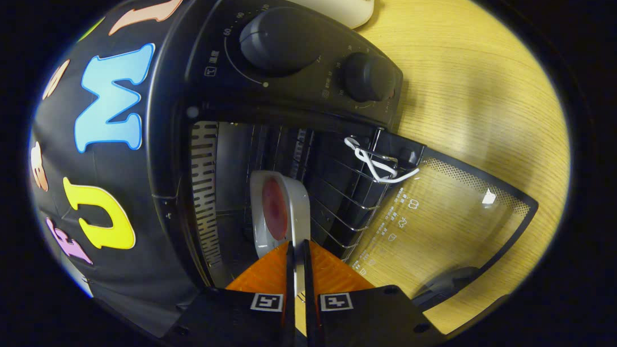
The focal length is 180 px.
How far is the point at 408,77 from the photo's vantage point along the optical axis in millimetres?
137

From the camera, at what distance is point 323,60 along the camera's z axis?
0.256ft

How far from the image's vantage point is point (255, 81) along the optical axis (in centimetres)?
6.6

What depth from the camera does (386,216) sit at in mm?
174

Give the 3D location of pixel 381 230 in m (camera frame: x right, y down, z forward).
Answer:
(0.080, 0.071, 0.178)

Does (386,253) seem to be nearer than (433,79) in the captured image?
No

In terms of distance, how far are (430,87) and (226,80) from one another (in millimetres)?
167

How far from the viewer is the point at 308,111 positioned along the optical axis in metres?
0.092

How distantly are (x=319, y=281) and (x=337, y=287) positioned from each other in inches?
0.46

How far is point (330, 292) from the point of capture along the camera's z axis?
0.074 m

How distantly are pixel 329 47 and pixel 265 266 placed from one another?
155 millimetres

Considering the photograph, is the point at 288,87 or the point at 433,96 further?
the point at 433,96

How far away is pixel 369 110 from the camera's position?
11.6 centimetres

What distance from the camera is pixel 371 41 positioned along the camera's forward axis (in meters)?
0.158

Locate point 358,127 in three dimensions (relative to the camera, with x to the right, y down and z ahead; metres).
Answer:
(0.036, -0.037, 0.124)

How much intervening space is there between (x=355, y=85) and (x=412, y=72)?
0.105 m

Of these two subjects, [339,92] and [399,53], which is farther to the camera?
[399,53]

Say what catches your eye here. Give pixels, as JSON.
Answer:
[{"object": "white cord", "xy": [373, 164]}, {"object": "wooden desk", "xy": [478, 85]}, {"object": "white plate", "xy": [297, 209]}, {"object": "black toaster oven", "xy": [280, 73]}, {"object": "wire rack", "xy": [342, 198]}]
